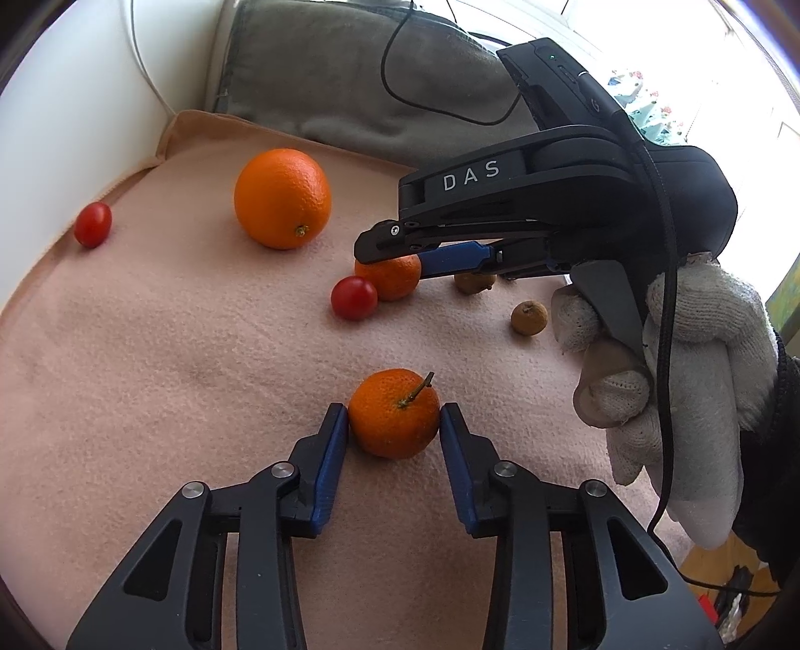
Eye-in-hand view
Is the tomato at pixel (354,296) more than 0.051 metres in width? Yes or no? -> No.
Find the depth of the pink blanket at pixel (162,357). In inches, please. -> 4.4 inches.
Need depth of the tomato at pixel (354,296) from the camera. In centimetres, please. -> 15.8 centimetres.
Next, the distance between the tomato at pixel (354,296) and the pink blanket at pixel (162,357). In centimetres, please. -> 10.1 centimetres.
